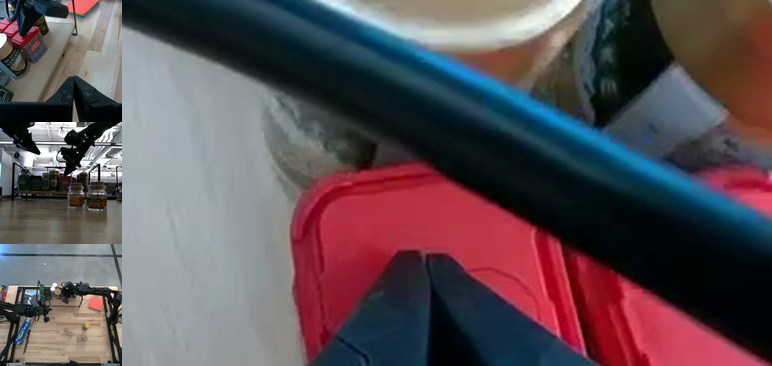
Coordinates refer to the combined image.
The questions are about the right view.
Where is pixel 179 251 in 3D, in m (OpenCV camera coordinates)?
(-0.074, 0.019, 0.174)

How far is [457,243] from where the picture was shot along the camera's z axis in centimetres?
11.5

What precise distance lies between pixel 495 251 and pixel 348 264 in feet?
0.083

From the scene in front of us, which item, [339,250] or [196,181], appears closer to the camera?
[339,250]

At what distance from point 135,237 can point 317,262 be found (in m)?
0.089

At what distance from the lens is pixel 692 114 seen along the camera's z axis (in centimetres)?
12.0

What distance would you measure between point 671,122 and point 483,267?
0.143 ft

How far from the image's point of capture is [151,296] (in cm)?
17.0

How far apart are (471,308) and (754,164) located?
6.7 cm

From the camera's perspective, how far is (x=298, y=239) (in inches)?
4.39

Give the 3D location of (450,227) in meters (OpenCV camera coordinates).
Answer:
(0.000, 0.008, 0.115)

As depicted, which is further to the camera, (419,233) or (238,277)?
(238,277)

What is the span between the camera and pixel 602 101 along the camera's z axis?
135mm

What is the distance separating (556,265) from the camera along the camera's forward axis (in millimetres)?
113

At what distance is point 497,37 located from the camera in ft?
0.284

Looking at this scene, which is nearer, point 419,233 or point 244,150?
point 419,233

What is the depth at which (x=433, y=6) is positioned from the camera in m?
0.086
